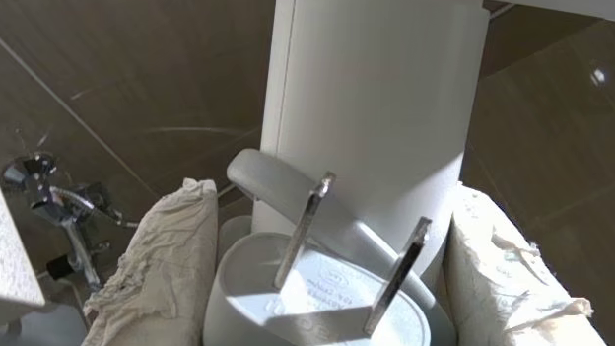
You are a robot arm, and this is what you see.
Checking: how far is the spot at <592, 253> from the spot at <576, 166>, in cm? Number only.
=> 17.4
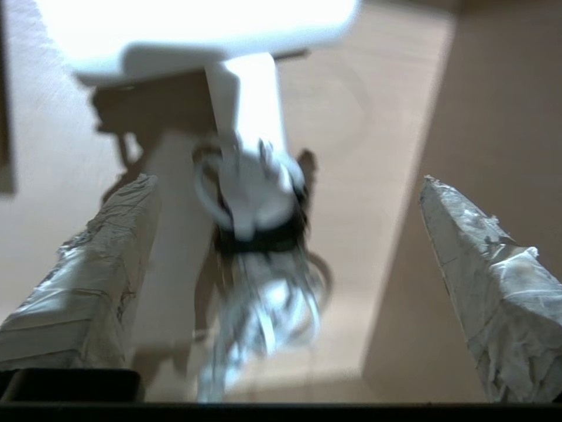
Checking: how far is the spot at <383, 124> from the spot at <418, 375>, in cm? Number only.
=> 17.1
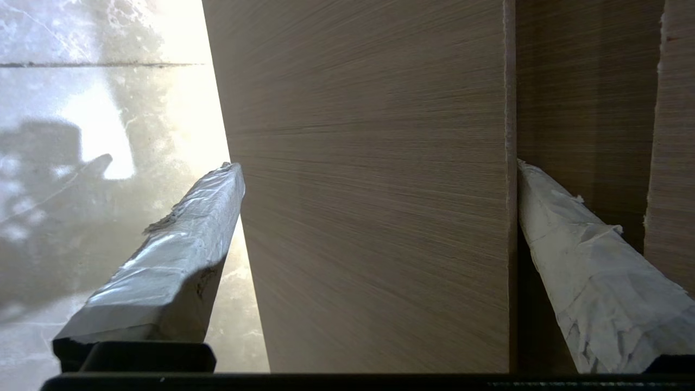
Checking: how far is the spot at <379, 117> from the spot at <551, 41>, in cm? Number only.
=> 6.6
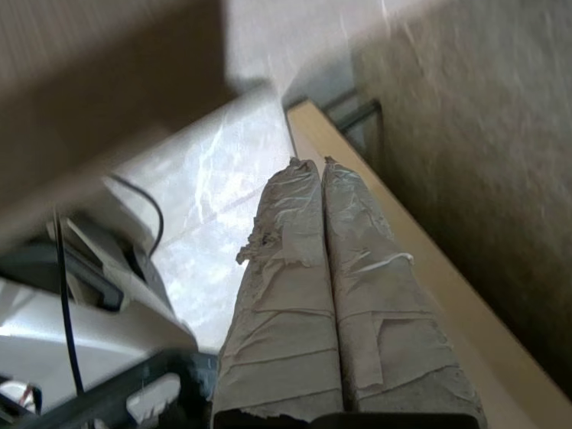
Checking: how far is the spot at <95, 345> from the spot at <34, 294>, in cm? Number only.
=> 8.8
